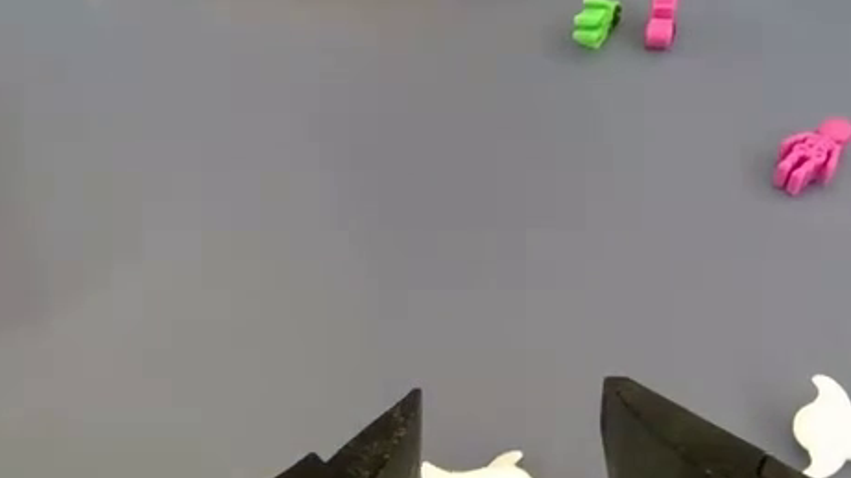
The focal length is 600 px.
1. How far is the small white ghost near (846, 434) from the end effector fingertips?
10.3 centimeters
